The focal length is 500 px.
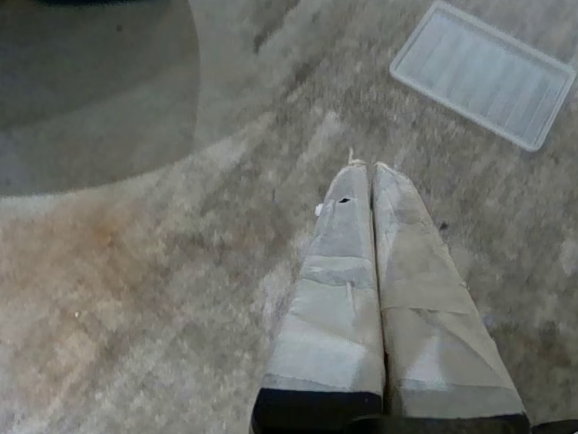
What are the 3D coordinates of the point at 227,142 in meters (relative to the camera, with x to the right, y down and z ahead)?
(-0.091, -0.112, 0.752)

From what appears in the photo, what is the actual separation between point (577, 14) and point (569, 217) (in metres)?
0.395

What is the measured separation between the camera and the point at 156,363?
648 mm

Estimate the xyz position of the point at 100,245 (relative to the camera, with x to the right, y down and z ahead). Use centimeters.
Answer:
(-25.8, 3.9, 70.1)

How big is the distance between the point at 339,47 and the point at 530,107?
0.325 metres

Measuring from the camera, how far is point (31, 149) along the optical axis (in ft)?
2.458

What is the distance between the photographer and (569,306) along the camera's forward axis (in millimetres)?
668

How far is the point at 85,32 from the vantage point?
2.690 ft

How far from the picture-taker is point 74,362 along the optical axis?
650 mm

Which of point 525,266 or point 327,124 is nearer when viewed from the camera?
point 525,266

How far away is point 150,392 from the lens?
0.637 meters

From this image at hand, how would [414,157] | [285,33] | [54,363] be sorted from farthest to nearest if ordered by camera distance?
[285,33] → [414,157] → [54,363]

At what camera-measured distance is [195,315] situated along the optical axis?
667 millimetres

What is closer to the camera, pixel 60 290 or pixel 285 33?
pixel 60 290

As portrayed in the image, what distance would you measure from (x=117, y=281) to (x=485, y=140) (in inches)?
22.68

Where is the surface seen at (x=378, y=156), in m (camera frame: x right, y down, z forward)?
(0.134, -0.090, 0.733)

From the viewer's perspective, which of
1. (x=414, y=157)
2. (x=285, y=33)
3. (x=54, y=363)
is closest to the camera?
(x=54, y=363)

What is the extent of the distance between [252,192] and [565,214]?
0.465 metres

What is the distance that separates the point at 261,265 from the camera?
27.17 inches

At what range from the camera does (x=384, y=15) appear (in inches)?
32.83

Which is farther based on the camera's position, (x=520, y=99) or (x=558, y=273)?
(x=520, y=99)

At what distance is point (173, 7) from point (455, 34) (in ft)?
1.567

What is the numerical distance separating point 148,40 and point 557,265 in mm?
719
